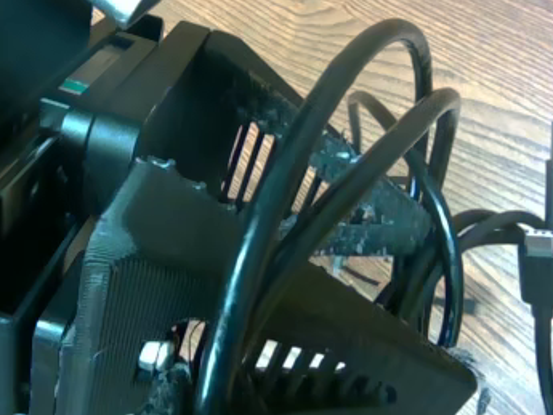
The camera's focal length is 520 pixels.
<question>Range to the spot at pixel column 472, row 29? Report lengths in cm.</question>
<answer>48.8</answer>
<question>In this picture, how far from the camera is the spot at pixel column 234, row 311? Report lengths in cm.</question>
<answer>7.2</answer>
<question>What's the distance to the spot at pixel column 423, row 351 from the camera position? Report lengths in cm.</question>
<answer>11.1</answer>
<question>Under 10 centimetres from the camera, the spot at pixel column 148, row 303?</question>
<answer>yes</answer>
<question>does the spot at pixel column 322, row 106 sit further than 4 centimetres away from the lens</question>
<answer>yes</answer>
